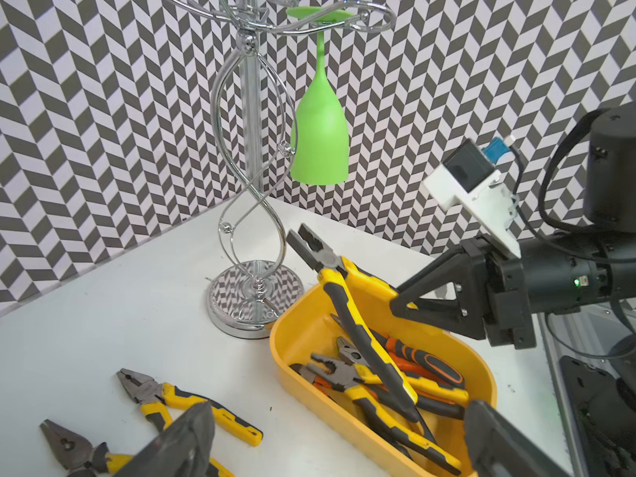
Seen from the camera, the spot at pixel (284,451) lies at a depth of 10 inches.
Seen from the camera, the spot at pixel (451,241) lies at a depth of 25 inches.
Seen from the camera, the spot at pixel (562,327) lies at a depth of 17 inches.
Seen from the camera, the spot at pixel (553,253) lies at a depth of 7 inches.
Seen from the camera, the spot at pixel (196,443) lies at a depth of 3 inches.
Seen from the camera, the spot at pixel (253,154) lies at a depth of 29 inches.
